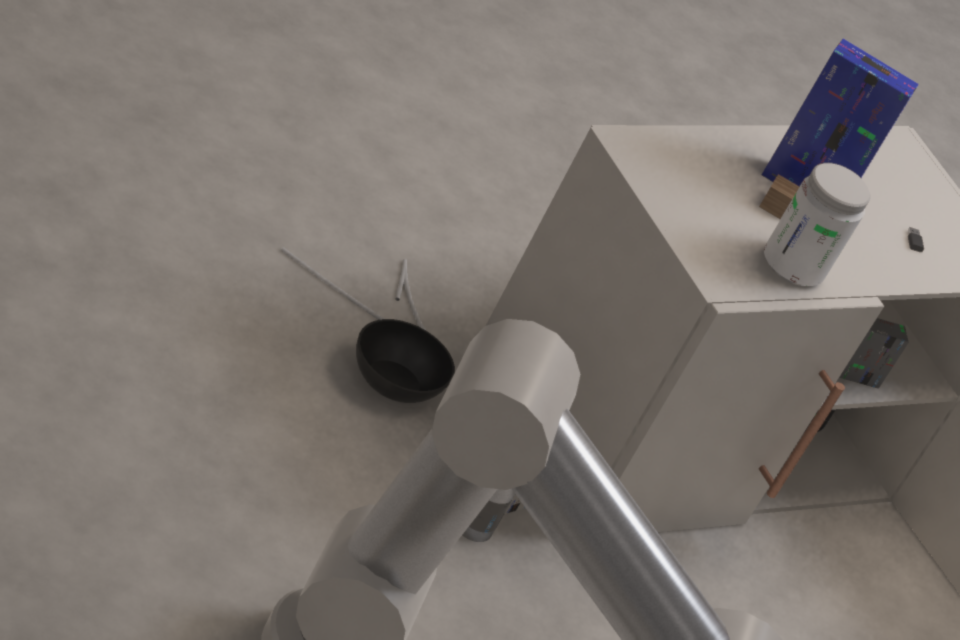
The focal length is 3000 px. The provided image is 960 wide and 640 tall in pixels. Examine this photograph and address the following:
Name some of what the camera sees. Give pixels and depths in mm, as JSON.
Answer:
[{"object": "box", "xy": [842, 116], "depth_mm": 3117}, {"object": "bowl", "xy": [403, 361], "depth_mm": 3266}]

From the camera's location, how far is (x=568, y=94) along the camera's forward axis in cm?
379.9

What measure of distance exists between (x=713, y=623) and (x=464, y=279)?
2.858 ft

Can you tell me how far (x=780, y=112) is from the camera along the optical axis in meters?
3.97

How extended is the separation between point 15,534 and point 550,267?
67.1 cm

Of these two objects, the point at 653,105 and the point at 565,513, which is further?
the point at 653,105

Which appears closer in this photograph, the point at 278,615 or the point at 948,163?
the point at 278,615

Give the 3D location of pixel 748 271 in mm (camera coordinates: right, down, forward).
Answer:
(273, -49, 3047)

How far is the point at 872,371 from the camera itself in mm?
3261

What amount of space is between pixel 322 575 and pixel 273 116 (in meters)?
0.89

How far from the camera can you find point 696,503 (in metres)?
3.22

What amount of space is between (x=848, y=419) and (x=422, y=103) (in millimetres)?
651

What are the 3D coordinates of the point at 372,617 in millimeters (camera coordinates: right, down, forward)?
(-99, 275, 2773)

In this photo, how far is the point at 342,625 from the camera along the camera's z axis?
278.8 cm

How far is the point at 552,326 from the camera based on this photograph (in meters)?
3.20

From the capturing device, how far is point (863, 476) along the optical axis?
3436 mm

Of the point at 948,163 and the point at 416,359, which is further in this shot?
the point at 948,163

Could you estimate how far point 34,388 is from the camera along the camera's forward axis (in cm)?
301.8
